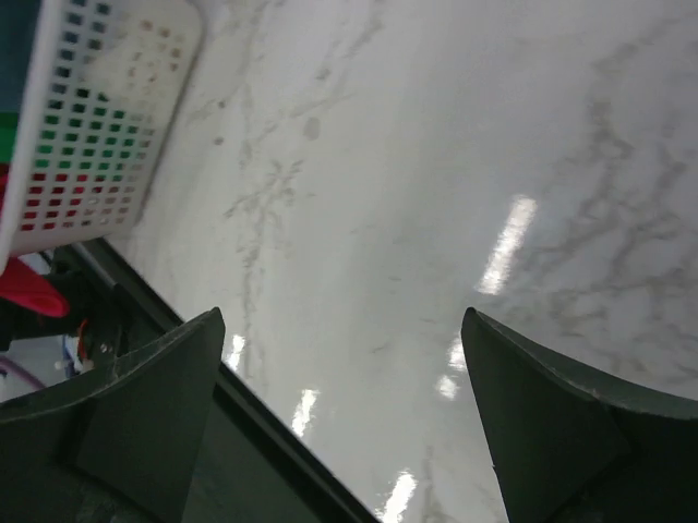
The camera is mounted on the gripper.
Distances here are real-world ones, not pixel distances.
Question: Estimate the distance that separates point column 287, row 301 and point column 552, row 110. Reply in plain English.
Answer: Measured point to point, point column 287, row 301 and point column 552, row 110 are 16.9 centimetres apart.

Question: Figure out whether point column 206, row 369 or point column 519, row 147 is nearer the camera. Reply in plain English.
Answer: When point column 519, row 147 and point column 206, row 369 are compared by distance to the camera, the closer is point column 206, row 369.

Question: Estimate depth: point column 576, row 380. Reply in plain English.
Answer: Point column 576, row 380 has a depth from the camera of 8.5 centimetres.

